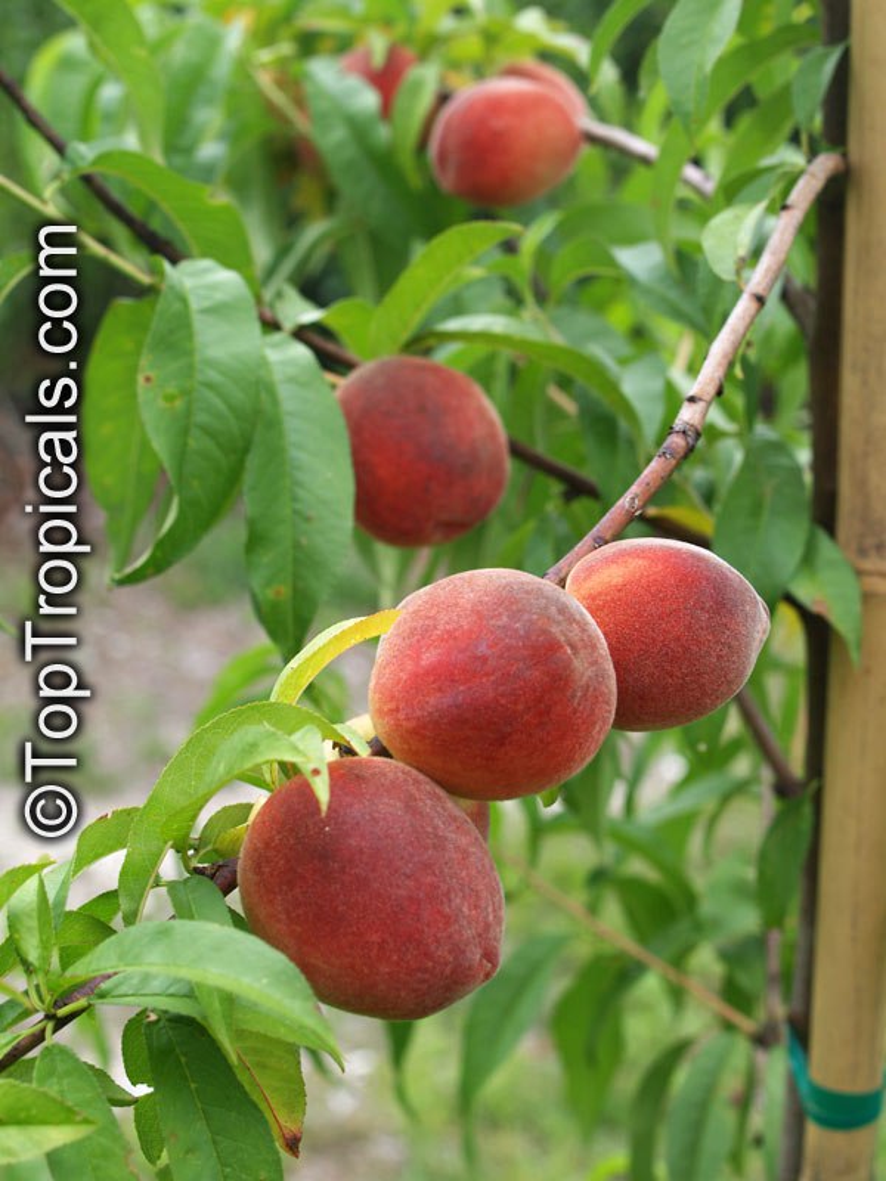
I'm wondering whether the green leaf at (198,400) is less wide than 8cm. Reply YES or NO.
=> YES.
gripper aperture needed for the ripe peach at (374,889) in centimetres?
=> 6.5cm.
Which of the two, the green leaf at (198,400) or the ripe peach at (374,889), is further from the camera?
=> The green leaf.
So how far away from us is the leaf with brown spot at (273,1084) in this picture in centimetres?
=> 51.9cm.
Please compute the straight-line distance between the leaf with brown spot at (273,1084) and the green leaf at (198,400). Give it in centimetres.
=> 25.6cm.
